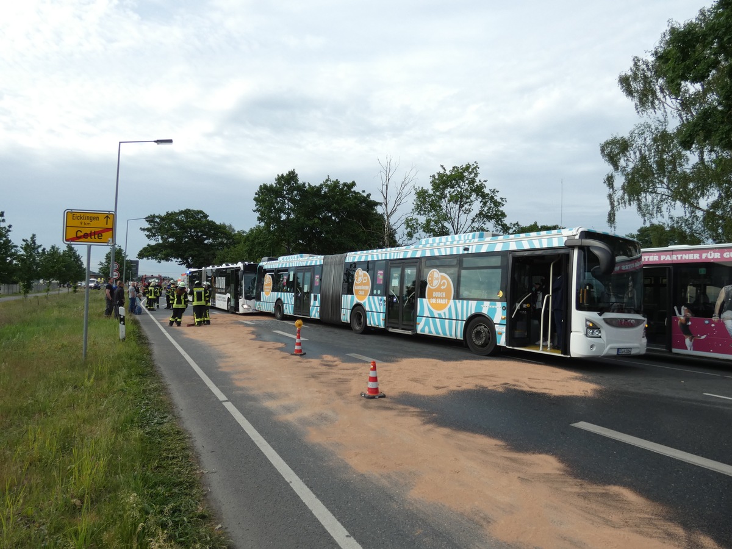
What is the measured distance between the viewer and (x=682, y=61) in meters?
15.1

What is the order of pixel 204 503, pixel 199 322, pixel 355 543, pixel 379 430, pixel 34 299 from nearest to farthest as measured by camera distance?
pixel 355 543 → pixel 204 503 → pixel 379 430 → pixel 199 322 → pixel 34 299

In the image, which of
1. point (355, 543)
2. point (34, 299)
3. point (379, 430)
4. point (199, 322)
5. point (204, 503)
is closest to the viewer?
point (355, 543)

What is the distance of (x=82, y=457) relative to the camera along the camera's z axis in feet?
15.2

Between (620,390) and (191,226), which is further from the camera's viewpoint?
(191,226)

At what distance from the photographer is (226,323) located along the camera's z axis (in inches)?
839

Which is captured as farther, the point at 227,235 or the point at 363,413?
the point at 227,235

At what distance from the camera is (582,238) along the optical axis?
10.3 m

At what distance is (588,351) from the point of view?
9.99m

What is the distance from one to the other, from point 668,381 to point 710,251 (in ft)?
15.4

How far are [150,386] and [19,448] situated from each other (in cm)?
338

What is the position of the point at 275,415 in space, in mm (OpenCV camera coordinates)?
(-1215, 1887, 6668)

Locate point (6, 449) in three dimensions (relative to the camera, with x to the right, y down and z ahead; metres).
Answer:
(-3.64, 1.77, 5.03)

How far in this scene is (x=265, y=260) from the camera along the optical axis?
87.3 feet

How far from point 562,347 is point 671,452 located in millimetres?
5393

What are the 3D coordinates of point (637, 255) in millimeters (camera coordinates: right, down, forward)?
(6104, -419, 11188)

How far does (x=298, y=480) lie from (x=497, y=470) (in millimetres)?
1862

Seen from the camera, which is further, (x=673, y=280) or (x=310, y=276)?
(x=310, y=276)

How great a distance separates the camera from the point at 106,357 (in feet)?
33.7

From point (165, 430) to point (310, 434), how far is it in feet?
5.64

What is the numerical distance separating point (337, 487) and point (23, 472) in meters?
2.77

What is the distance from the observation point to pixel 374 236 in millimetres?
43812

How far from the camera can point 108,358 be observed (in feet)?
33.3
